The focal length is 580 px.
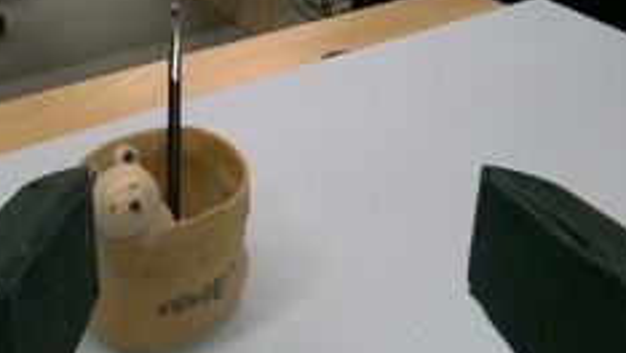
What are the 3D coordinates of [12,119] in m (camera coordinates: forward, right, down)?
(0.417, -0.231, -0.044)

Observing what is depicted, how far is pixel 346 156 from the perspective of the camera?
0.40m

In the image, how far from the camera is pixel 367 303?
0.994ft

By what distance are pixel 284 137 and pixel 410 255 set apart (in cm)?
12.4

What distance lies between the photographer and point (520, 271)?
0.09 metres

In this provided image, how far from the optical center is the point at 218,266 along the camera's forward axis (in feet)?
0.81

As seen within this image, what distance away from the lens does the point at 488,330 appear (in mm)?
300

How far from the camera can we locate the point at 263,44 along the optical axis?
550 mm

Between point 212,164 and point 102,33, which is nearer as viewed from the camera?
point 212,164

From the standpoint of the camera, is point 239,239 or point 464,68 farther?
point 464,68

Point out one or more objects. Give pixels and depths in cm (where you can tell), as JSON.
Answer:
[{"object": "thin brush", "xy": [175, 102]}, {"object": "cup", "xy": [175, 239], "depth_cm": 22.2}]

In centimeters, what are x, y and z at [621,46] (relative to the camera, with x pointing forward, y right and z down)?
(57.4, 27.8, -11.9)

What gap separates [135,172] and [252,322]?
114 mm

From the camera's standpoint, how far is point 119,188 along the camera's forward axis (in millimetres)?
198

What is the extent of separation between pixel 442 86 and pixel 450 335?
241 millimetres

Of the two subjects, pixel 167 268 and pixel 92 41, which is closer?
pixel 167 268

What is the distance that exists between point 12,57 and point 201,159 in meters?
1.60

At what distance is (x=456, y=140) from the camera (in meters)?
0.43
